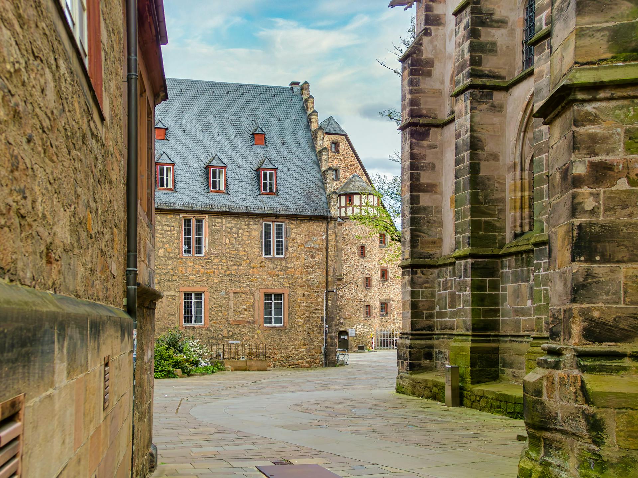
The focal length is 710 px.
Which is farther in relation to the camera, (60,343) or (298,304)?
(298,304)

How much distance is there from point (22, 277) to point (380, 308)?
4883 cm

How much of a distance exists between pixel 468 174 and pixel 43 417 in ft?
47.2

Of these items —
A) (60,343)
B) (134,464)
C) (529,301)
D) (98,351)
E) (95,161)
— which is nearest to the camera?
(60,343)

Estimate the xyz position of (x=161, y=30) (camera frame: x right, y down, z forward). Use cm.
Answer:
(-176, -233, 793)

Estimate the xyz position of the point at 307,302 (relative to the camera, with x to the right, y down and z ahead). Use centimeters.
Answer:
(-50, 274, 3070)

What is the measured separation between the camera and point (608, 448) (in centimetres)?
613

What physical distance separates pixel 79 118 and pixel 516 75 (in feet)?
45.8

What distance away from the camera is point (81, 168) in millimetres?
3248

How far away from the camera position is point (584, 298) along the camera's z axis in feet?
21.4

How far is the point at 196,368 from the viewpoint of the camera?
26.5 metres

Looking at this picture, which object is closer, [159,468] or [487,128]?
[159,468]

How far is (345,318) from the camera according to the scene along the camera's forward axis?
4912 cm

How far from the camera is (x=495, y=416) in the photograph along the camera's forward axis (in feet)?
43.9

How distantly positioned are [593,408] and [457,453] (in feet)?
10.4

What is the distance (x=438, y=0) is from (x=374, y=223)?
1312 centimetres

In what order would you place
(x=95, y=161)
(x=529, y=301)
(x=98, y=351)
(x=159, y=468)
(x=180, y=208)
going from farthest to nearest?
(x=180, y=208) > (x=529, y=301) > (x=159, y=468) > (x=95, y=161) > (x=98, y=351)

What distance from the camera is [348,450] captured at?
933 centimetres

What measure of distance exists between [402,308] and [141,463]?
12.4m

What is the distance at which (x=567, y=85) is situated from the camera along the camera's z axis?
261 inches

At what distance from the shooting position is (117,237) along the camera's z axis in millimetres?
5152

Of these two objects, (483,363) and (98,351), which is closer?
(98,351)

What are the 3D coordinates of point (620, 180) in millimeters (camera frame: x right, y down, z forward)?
(2788, -539, 6555)
